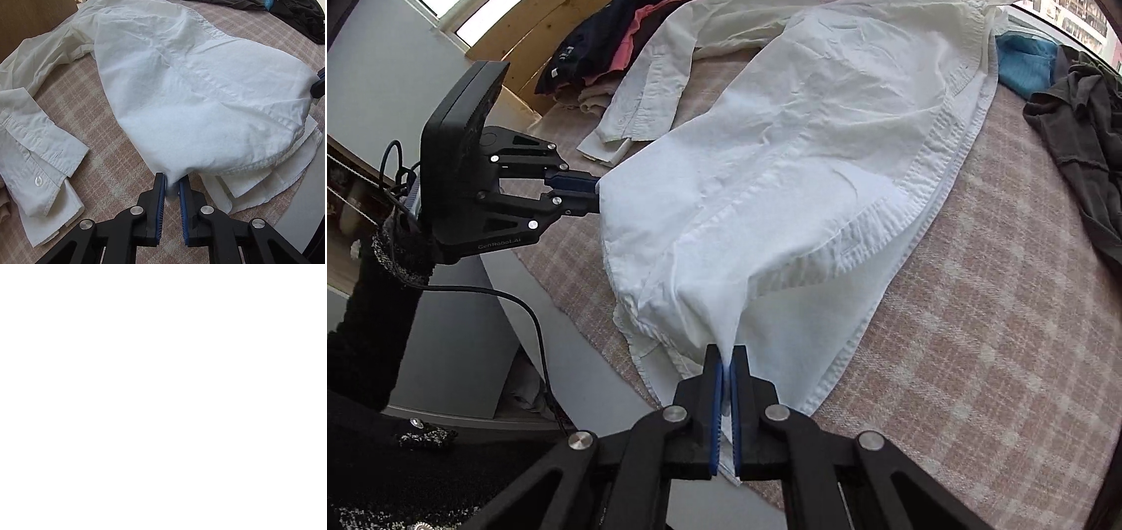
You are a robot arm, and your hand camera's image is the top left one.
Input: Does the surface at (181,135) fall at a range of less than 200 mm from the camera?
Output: yes
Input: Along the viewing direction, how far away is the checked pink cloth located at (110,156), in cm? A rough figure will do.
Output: 17
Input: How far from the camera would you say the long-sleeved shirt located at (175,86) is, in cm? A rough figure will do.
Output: 16
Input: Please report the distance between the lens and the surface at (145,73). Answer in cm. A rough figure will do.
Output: 16
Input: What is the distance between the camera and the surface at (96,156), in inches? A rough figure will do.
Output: 7
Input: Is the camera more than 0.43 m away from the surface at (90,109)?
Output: no
